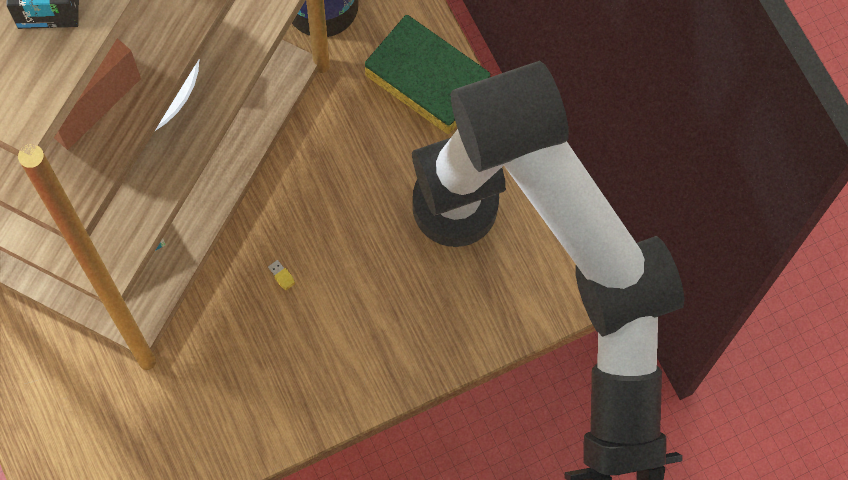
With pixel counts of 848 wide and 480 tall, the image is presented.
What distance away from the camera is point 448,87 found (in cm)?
168.1

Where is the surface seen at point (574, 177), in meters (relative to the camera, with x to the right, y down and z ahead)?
(0.115, -0.048, 1.287)

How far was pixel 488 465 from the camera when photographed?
228.7 cm

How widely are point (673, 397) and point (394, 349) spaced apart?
31.46 inches

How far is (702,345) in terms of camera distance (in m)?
2.106

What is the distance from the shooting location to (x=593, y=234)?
131.8 centimetres

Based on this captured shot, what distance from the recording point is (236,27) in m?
1.518

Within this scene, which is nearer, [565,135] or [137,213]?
[565,135]

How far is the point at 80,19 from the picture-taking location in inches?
44.60

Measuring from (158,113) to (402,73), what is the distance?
16.89 inches

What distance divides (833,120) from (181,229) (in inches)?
24.74

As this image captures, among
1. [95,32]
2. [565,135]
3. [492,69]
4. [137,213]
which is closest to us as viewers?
[95,32]

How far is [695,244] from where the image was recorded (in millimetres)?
1958

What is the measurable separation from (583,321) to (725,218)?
0.272 metres

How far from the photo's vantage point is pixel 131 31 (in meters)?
1.323

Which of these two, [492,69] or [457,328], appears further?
[492,69]

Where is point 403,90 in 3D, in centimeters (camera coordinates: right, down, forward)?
(-2.1, -15.0, 167.9)
